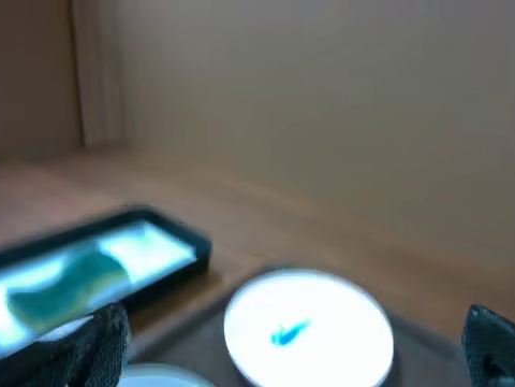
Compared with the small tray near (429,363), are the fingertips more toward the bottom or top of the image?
top
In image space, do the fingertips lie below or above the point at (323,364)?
above
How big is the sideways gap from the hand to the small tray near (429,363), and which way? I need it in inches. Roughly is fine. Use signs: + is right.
+6
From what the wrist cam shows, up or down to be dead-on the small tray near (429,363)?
down
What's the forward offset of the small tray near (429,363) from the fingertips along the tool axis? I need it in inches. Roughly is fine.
8
